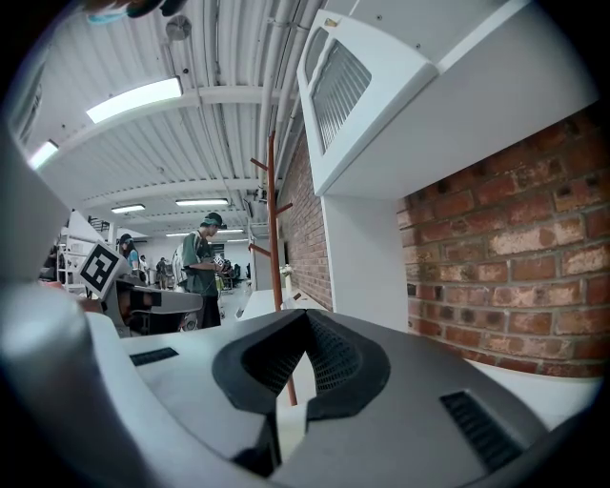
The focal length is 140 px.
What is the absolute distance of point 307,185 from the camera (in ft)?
4.431

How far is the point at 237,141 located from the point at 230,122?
0.377 m

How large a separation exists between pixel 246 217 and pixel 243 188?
1.284 metres

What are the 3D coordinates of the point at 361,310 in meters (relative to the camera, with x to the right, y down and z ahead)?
(0.127, 0.163, 0.306)

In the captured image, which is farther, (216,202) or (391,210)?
(216,202)

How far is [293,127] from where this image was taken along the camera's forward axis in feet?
4.580

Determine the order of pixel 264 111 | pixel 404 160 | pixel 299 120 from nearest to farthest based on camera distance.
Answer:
1. pixel 404 160
2. pixel 264 111
3. pixel 299 120

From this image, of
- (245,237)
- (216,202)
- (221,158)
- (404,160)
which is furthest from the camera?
(245,237)

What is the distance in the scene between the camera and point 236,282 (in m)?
4.138

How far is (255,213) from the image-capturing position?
3.814 metres

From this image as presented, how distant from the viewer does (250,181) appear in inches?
114.96

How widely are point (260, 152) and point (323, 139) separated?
1866 millimetres

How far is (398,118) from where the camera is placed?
0.404 ft

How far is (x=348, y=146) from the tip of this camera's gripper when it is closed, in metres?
0.223

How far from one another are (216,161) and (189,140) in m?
0.621

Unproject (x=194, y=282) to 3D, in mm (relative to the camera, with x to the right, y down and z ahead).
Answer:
(-1189, 449, 1276)

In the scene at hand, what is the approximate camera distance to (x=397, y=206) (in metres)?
0.450

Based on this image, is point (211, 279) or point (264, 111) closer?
point (264, 111)

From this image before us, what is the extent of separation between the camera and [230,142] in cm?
183.2

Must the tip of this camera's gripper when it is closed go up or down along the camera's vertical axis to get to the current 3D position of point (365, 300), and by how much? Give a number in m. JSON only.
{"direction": "down", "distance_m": 0.090}

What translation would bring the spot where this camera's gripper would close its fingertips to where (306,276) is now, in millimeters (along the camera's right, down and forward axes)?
(-1, 342, 1423)

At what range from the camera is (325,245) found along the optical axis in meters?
1.048

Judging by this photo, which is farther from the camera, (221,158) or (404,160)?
(221,158)

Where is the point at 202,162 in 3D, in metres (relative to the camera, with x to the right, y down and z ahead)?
(-1.891, -1.408, 2.093)

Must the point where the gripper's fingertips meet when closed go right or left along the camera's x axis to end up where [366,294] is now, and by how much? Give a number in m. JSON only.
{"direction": "right", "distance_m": 0.147}

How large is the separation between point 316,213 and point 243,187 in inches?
98.61

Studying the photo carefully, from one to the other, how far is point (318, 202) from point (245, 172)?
2311 millimetres
